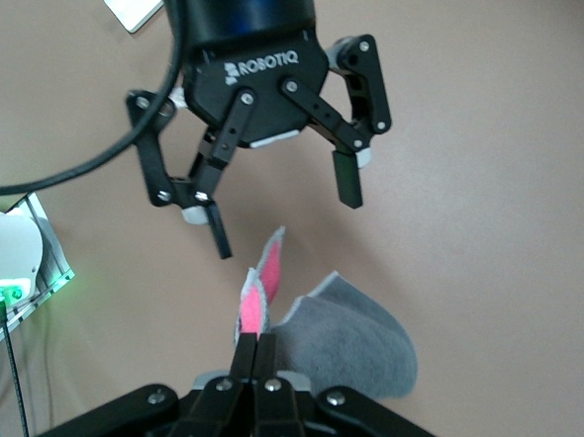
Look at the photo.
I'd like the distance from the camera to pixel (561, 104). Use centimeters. That's 48.9 cm.
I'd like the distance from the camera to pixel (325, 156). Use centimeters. That's 56.0 cm.
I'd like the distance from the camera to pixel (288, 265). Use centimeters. That's 54.8 cm.
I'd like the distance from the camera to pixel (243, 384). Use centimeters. That's 12.2 cm.
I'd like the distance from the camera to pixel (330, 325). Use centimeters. That's 19.9 cm.
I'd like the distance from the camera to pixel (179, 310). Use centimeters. That's 58.1 cm.
